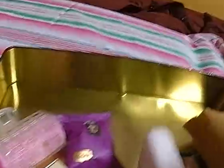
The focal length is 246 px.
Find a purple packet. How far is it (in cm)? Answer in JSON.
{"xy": [90, 147], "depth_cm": 20.3}
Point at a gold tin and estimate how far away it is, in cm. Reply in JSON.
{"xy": [32, 73], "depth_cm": 26.3}
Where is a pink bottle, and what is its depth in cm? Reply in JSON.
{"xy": [24, 147], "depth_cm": 18.2}
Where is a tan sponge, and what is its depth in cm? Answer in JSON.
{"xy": [222, 141], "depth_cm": 21.7}
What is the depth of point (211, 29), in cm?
77.6
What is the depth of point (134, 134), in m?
0.260
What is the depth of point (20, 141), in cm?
18.3
